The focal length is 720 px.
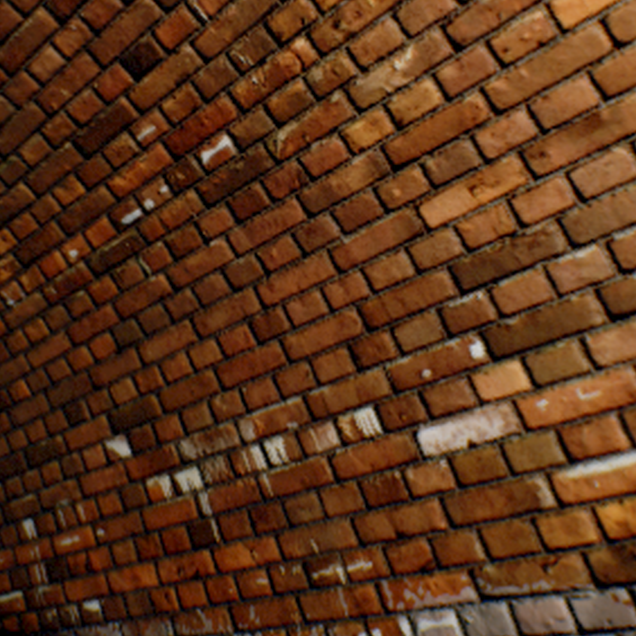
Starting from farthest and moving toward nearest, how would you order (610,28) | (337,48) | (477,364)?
(477,364) > (337,48) > (610,28)

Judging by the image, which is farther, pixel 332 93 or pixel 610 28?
pixel 332 93

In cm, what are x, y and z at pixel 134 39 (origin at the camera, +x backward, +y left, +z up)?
(-202, 56, 84)

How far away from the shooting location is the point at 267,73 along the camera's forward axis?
1969mm

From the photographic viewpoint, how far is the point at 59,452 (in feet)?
10.2

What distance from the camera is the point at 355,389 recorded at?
2251 mm

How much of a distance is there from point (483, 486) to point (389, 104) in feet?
3.40

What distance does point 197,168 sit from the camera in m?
2.23

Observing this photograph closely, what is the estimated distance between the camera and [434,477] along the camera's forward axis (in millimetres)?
2167

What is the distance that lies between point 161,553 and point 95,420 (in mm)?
547

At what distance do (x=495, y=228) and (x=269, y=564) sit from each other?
53.5 inches

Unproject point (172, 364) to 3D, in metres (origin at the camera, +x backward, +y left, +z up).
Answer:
(-2.63, 0.53, -0.15)

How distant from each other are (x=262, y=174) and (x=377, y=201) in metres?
0.37

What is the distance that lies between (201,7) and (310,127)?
1.51 ft

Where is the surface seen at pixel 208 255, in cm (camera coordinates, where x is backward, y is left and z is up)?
(-238, 37, 22)

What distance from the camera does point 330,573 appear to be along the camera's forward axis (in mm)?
2423

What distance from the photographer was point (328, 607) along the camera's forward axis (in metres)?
2.45

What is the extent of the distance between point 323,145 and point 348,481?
101 cm

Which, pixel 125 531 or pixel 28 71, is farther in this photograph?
pixel 125 531

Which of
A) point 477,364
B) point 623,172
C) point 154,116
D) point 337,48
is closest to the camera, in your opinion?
point 623,172

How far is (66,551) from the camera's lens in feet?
10.5

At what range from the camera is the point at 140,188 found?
2359mm

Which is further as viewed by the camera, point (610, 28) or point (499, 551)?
point (499, 551)
